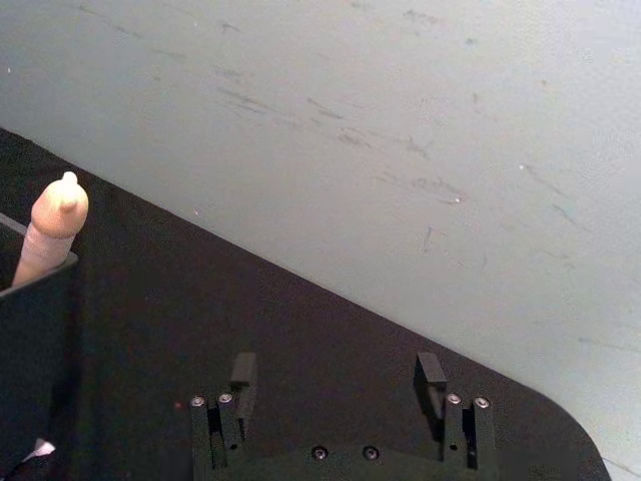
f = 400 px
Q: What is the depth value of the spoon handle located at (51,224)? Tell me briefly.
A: 14.1 cm.
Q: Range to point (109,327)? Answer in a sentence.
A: The depth is 30.6 cm.
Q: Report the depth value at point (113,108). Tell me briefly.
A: Roughly 45.9 cm from the viewpoint.
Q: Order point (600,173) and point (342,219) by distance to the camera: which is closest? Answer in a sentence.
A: I'd say point (600,173).
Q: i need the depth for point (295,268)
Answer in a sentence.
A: I'd estimate 46.5 cm.
